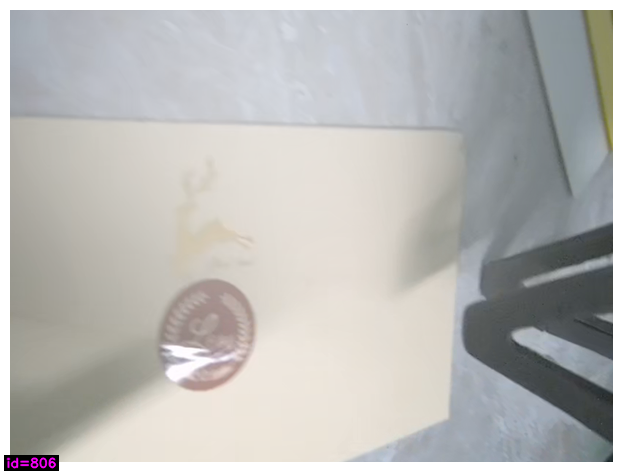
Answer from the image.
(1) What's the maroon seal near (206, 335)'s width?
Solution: 0.029 metres
